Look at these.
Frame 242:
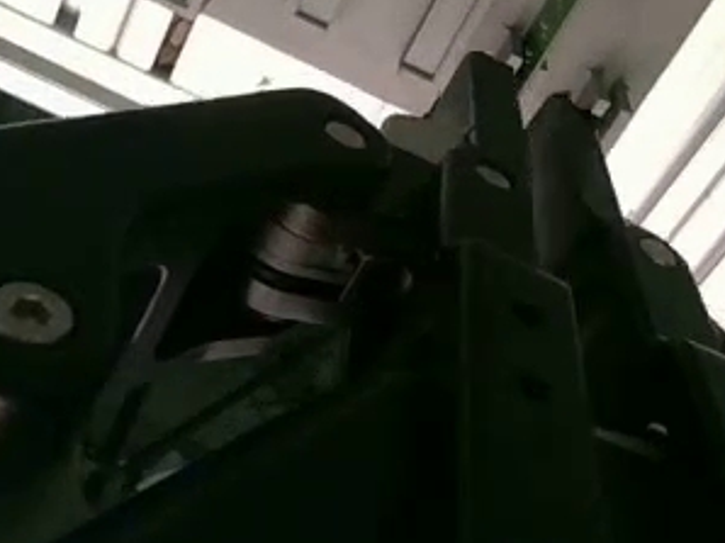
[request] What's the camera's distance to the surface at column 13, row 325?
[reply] About 2.9 inches.
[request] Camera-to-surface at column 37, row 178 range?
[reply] About 3.4 inches.
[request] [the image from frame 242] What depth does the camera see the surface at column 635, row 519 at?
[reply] About 3.4 inches.
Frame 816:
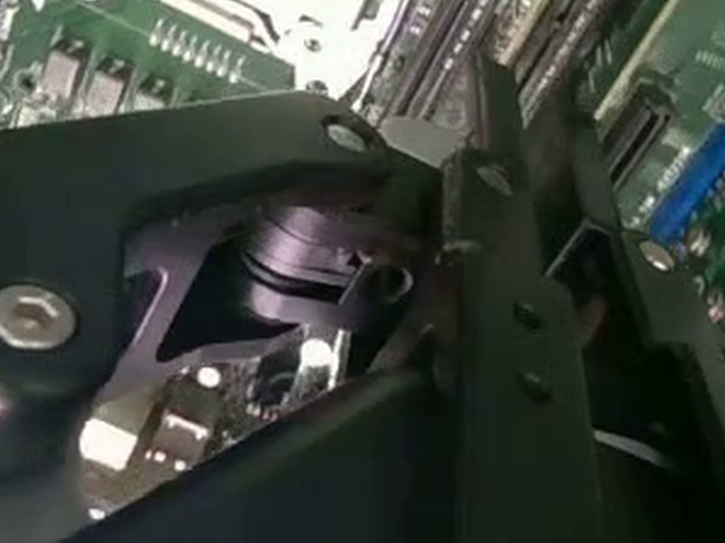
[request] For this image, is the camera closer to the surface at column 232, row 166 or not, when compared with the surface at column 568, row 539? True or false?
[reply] False.
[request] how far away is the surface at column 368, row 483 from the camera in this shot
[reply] About 3.0 inches.
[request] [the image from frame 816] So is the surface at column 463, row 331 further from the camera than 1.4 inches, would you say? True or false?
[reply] True.
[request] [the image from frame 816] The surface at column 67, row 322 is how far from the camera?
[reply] About 2.9 inches.
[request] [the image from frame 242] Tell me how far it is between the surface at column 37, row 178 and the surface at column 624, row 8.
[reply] About 11.5 inches.
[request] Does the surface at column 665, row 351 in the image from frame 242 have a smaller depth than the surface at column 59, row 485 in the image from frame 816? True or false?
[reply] False.
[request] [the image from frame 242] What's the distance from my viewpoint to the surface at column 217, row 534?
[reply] About 2.7 inches.
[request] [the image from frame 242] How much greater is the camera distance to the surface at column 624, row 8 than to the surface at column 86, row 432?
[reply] About 10.3 inches.
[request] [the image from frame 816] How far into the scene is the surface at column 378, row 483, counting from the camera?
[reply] About 3.0 inches.
